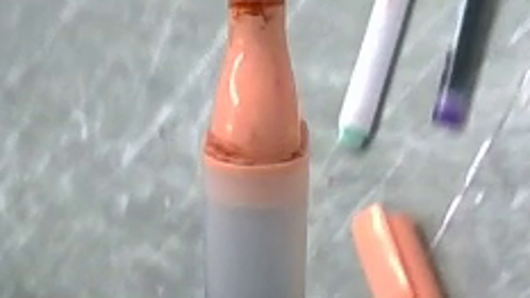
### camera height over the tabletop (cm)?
approximately 27 cm

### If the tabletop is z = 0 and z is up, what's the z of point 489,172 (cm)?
approximately 0 cm

